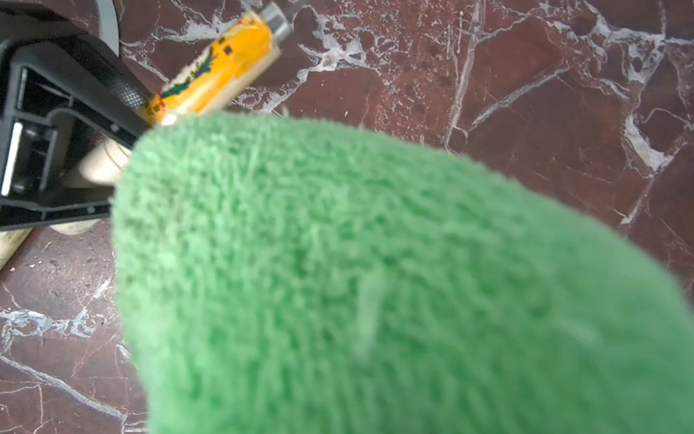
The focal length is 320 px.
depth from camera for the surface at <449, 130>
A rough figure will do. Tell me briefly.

In camera coordinates, the surface at <449, 130> has a depth of 0.32 m.

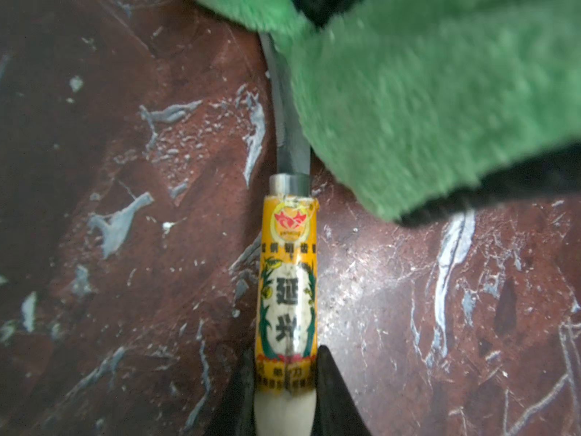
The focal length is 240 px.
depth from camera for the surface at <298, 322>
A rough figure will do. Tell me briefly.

In camera coordinates, the surface at <298, 322> has a depth of 0.08 m.

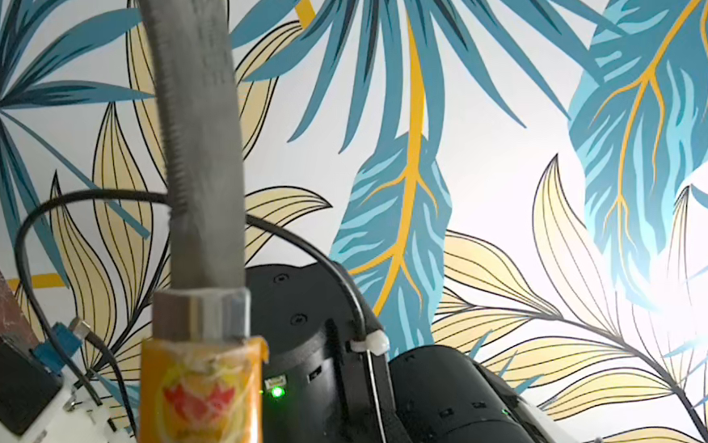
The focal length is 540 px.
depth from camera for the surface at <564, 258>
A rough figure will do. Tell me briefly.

In camera coordinates, the surface at <564, 258> has a depth of 0.71 m.

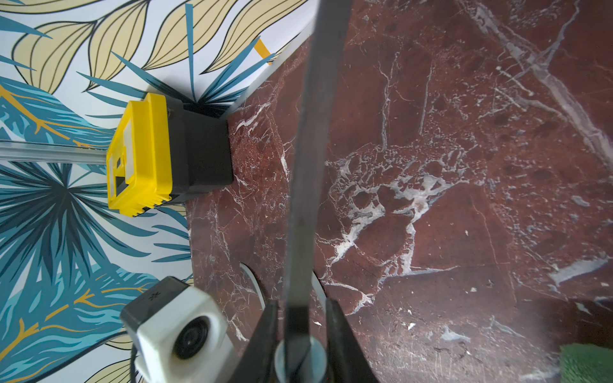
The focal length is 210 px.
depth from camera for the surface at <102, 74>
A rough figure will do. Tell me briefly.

In camera coordinates, the surface at <102, 74> has a depth of 0.38 m.

